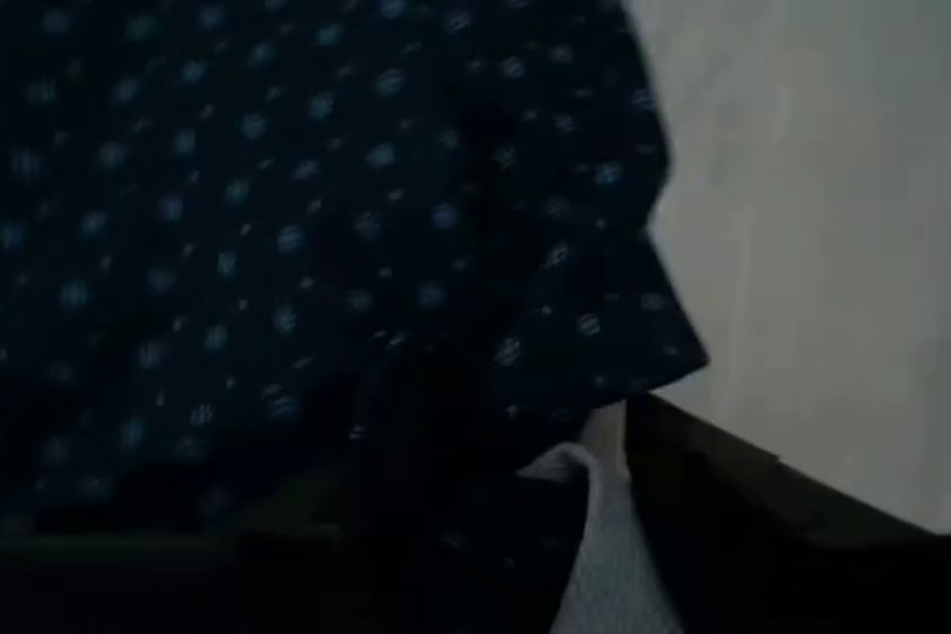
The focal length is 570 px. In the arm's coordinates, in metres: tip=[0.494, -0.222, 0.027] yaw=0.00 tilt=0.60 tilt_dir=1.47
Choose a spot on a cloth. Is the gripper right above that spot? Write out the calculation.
Cloth: at (268, 192)
Going straight down, the gripper lands at: (543, 422)
Error right in the picture ≈ -0.061 m
Error up in the picture ≈ 0.052 m
Picture right, in the arm's axes = (cos(yaw), sin(yaw)) = (cos(0.00), sin(0.00)) = (1.000, 0.000)
Picture up, in the arm's axes = (-sin(yaw), cos(yaw)) = (0.000, 1.000)
Move = error right · picture right + error up · picture up = -0.061 · (1.000, 0.000) + 0.052 · (0.000, 1.000) = (-0.061, 0.052) m
Target = tip + move = (0.494, -0.222) + (-0.061, 0.052) = (0.433, -0.170) m
Length of the move = √((-0.061)² + 0.052²) = 0.080 m
Lined up (within 0.02 m)? 0.080 ≥ 0.02, so no
